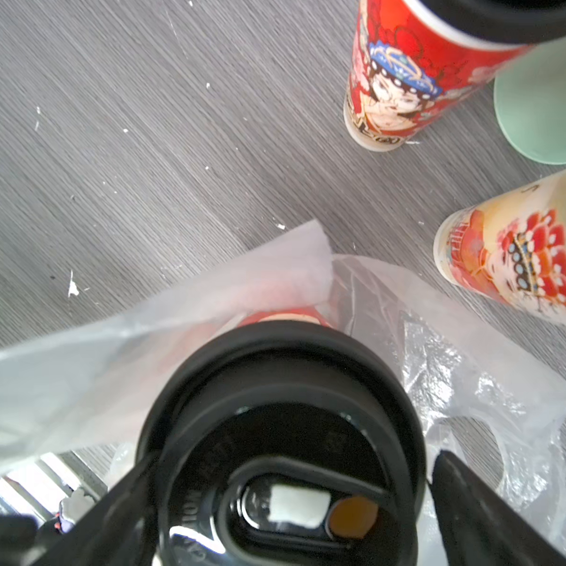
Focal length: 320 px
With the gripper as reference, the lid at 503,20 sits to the right.
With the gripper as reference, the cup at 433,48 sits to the right.
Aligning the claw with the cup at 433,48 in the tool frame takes 4.0 cm to the right and 10.5 cm up.
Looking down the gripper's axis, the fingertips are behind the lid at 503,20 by 4.1 cm.
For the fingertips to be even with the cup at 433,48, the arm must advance 6.0 cm.
